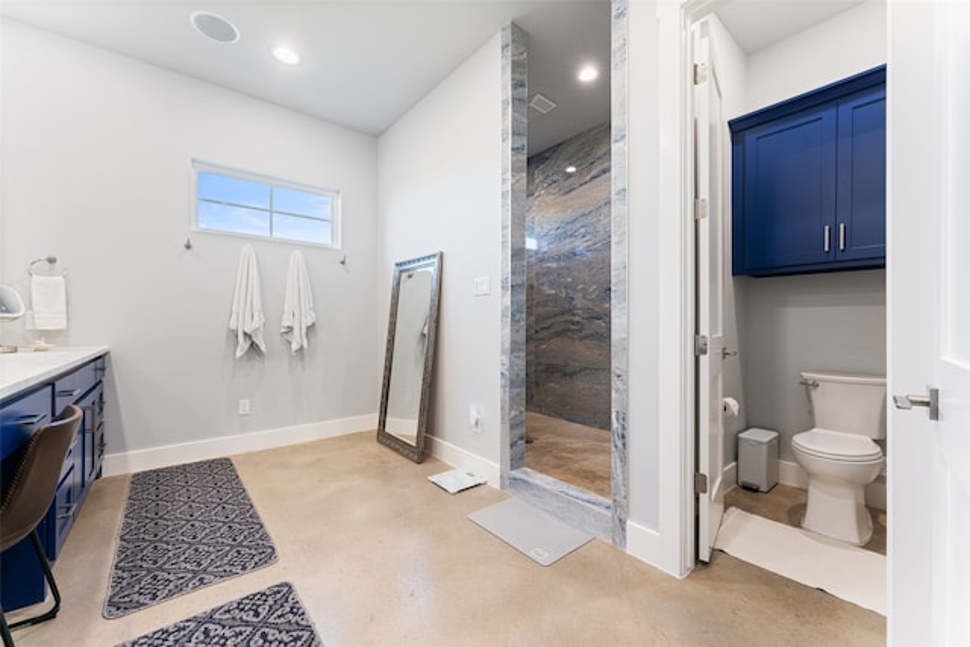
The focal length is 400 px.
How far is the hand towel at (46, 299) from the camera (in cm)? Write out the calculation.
Endpoints: (47, 275), (49, 330)
True span ≈ 33.8 cm
Span in the image = sqrt((49 - 47)^2 + (330 - 275)^2) = 55 px
Distance = focal length * true span / span in the image = 400 * 33.8 / 55 = 245.8 cm
